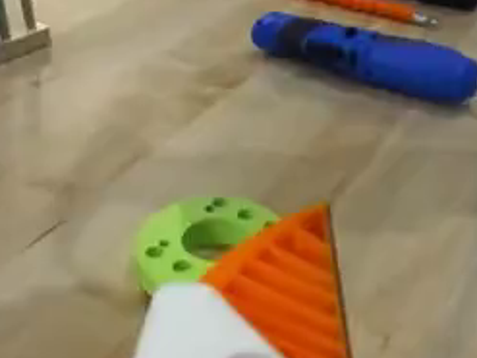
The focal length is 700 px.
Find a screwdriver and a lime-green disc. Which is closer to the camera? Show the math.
Screwdriver: pixel (420, 70), depth ≈ 58.0 cm
Lime-green disc: pixel (188, 235), depth ≈ 40.8 cm
Comparison: 40.8 < 58.0
Closer to the camera: lime-green disc
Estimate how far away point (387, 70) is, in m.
0.590
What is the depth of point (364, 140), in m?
0.542
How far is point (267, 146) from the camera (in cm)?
52.2
